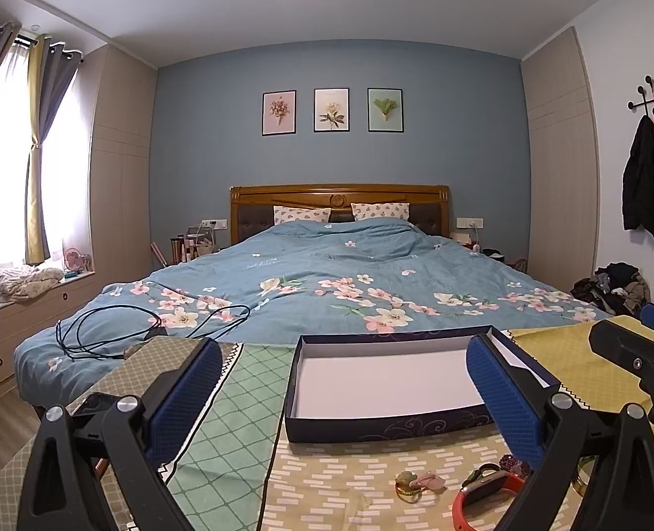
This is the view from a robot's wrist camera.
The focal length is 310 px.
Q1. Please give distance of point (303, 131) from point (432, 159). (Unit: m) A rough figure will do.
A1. ~1.11 meters

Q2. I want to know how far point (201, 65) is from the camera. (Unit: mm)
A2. ~2303 millimeters

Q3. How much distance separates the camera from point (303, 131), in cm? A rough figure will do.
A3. ~237 centimeters

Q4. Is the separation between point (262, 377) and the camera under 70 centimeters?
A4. Yep

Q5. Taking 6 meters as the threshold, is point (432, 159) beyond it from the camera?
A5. Nope

